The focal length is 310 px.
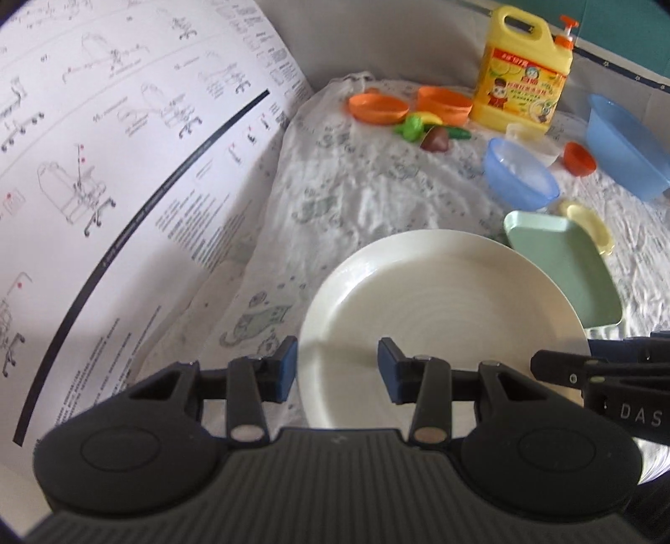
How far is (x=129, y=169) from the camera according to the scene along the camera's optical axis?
235 mm

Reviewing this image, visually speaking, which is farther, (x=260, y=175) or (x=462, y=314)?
(x=260, y=175)

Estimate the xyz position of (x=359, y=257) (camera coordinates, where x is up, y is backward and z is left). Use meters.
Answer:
(0.007, -0.189, -0.013)

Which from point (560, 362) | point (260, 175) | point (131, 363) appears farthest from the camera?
point (260, 175)

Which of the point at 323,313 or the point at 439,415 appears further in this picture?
the point at 323,313

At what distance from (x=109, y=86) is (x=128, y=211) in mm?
148

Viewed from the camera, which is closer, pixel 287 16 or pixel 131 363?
pixel 131 363

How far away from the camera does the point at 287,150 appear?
1.234 ft

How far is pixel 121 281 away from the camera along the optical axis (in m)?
0.218

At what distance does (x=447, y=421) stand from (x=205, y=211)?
0.990 feet

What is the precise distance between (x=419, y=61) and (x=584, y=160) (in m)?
0.374

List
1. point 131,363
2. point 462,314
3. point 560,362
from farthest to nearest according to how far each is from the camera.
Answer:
point 131,363, point 462,314, point 560,362

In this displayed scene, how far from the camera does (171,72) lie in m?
0.283

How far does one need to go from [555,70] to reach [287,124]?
460 millimetres

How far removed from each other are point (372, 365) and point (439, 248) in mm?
90

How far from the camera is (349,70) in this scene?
569 millimetres

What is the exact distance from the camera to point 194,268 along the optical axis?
27.8 centimetres

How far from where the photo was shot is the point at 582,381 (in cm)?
11.3

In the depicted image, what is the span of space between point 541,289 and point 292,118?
469 millimetres

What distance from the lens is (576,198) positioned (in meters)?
0.354

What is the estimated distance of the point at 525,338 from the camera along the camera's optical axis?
171 millimetres

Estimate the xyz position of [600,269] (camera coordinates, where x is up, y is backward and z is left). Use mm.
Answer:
(-1, -260, -298)

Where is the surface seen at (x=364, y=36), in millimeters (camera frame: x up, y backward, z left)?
(474, -504, -54)
